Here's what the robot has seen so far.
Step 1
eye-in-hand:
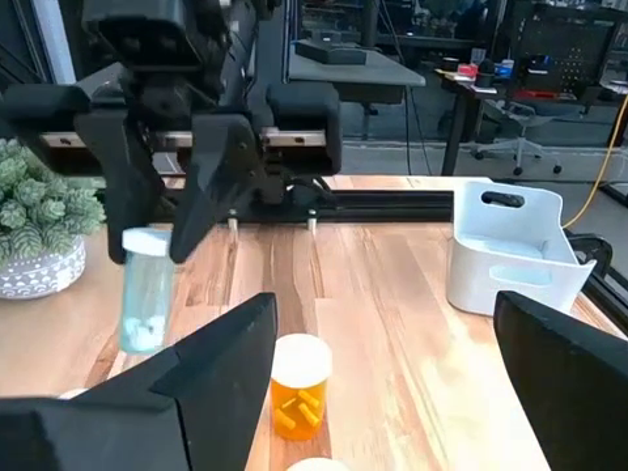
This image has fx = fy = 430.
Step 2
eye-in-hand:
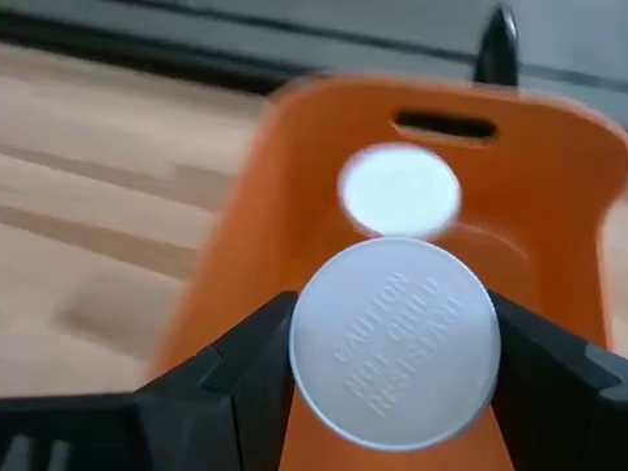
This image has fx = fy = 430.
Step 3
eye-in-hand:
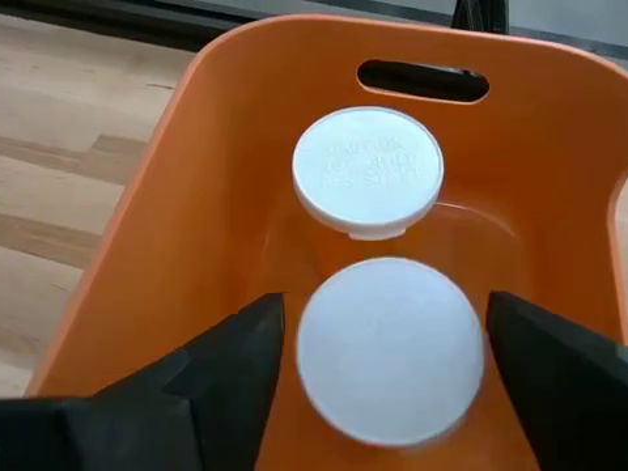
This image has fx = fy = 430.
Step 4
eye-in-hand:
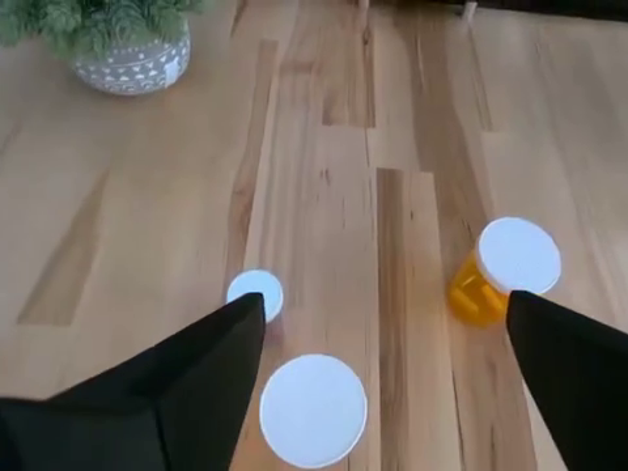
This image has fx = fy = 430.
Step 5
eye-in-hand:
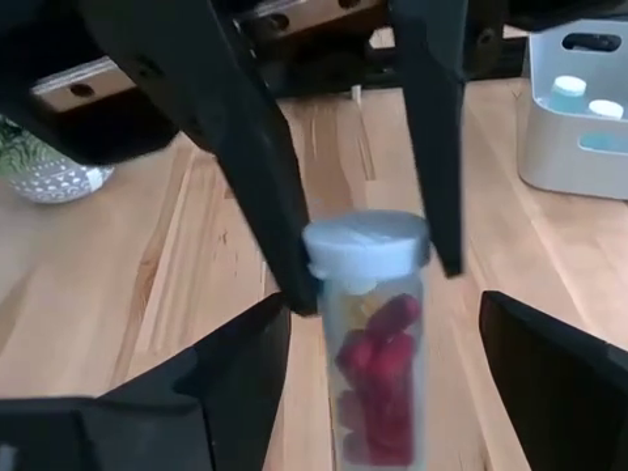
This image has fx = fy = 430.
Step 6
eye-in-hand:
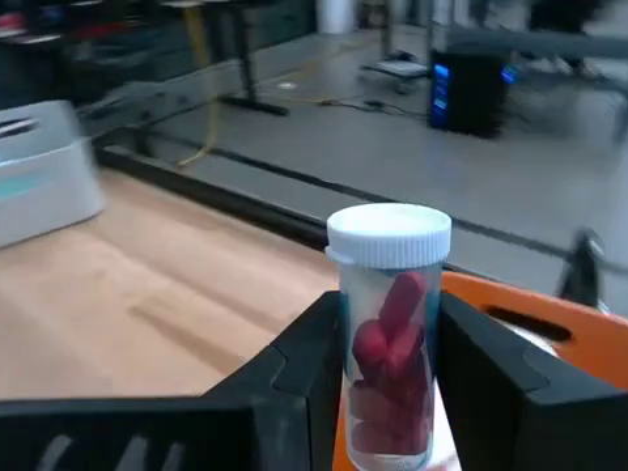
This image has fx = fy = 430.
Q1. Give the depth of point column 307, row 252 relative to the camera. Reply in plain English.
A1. The depth is 0.40 m.

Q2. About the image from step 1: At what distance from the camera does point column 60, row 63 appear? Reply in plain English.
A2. Estimated at 2.93 m.

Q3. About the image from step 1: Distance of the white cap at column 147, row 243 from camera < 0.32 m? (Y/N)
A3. Y.

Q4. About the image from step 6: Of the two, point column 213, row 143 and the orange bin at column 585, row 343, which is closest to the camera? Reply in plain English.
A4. That's the orange bin at column 585, row 343.

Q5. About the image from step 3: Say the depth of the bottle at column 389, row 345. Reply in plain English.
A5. It's 0.10 m away.

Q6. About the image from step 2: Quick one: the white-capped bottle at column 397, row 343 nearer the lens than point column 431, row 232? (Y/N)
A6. Y.

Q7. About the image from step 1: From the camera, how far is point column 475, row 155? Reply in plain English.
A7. Roughly 3.42 m from the viewpoint.

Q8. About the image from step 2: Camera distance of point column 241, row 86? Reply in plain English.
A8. That's 0.32 m.

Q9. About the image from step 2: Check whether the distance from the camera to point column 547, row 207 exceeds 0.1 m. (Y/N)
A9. Y.

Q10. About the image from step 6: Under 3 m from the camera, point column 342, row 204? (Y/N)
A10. Y.

